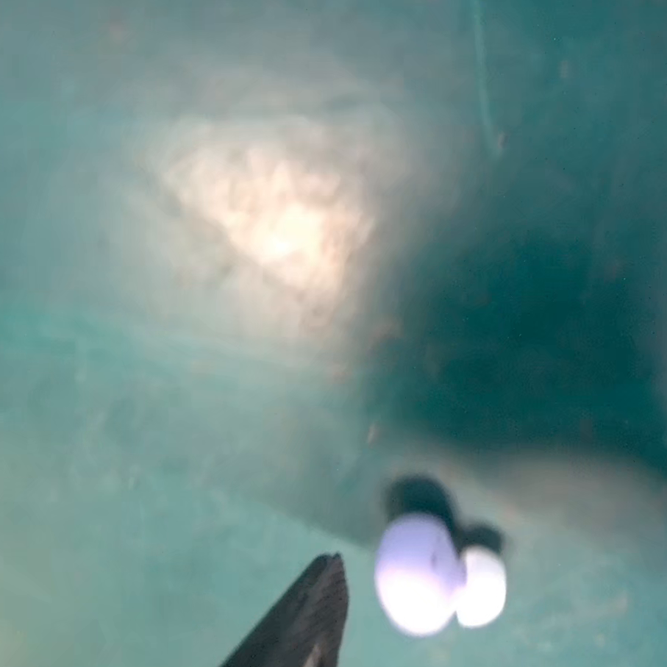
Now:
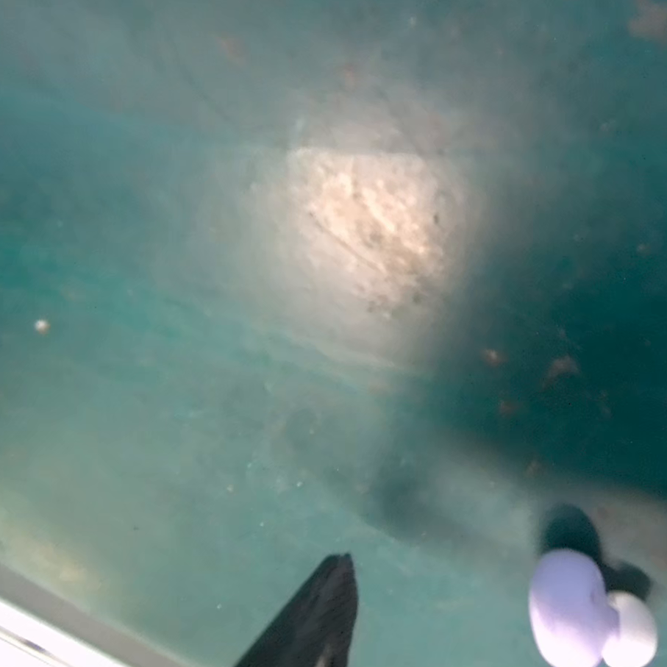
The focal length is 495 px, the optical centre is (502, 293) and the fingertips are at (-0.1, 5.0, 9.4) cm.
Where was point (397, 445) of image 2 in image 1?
[231, 428]
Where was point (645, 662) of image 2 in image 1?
[497, 613]
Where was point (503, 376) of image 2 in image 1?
[328, 345]
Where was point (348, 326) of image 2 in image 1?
[158, 304]
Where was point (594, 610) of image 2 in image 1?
[439, 569]
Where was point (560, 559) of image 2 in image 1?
[407, 525]
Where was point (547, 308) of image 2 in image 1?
[364, 270]
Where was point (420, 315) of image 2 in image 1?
[233, 287]
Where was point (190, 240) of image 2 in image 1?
out of view
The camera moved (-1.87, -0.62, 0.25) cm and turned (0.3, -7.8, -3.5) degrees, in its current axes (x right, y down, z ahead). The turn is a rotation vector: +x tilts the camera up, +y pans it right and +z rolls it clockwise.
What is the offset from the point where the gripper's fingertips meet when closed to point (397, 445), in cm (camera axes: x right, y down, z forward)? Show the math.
In image 1: (231, 428)
Lens distortion: small
Corrected for the turn = (231, 428) rotated by (-0.3, 7.8, 3.5) degrees = (306, 409)
Parallax in x = 306 - 397 = -91 px
Pixels from centre = 306 - 502 = -196 px
Depth = (focal length * move right - pixels from centre * move ahead) / parallax = (495 * (-1.87) - (-196) * 0.25) / (-91) = (-925.65 - (-49)) / (-91) = -876.65 / (-91) = 9.6 cm
Right of the camera: about -2.0 cm
Down from the camera: about 2.8 cm
From the fingertips = (right, down, depth) - fingertips = (-2.0, 2.8, 9.6) - (-0.1, 5.0, 9.4) = (-1.9, -2.2, 0.2) cm
Would closing now pinch that exact spot? no
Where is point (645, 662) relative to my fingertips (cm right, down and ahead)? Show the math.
In image 1: (497, 613)
Lens distortion: small
Corrected for the turn = (497, 613) rotated by (-0.3, 7.8, 3.5) degrees = (545, 620)
Parallax in x = 545 - 645 = -100 px
Pixels from centre = 545 - 502 = 43 px
Depth = (focal length * move right - pixels from centre * move ahead) / parallax = (495 * (-1.87) - 43 * 0.25) / (-100) = (-925.65 - 10.75) / (-100) = -936.4 / (-100) = 9.4 cm
Right of the camera: about 2.7 cm
Down from the camera: about 6.6 cm
From the fingertips = (right, down, depth) - fingertips = (2.7, 6.6, 9.4) - (-0.1, 5.0, 9.4) = (2.8, 1.6, 0.0) cm
Would closing now pinch that exact spot? maybe
